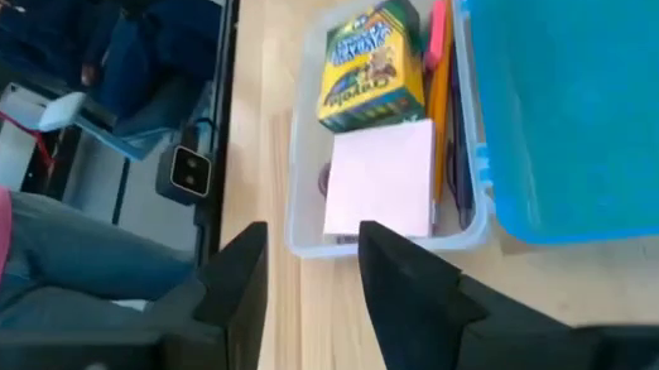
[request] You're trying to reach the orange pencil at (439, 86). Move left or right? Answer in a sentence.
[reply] To grasp the orange pencil at (439, 86), the jaws have to slide right.
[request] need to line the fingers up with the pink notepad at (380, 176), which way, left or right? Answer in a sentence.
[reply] The lateral correction needed for the pink notepad at (380, 176) is to the right.
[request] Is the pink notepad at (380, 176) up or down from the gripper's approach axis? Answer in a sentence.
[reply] In gripper coordinates, the vertical direction toward the pink notepad at (380, 176) is down.
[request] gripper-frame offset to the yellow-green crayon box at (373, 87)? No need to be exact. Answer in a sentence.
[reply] For the tool tip to get to the yellow-green crayon box at (373, 87), move it 2 inches to the right, 0 inches up and 7 inches forward.
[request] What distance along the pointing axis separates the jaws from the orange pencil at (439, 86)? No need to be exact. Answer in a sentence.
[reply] The axial distance from the jaws to the orange pencil at (439, 86) is 7 inches.
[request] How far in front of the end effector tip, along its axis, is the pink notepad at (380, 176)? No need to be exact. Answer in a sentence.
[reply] Along the tool axis, the pink notepad at (380, 176) sits beyond the tool tip by 6 inches.
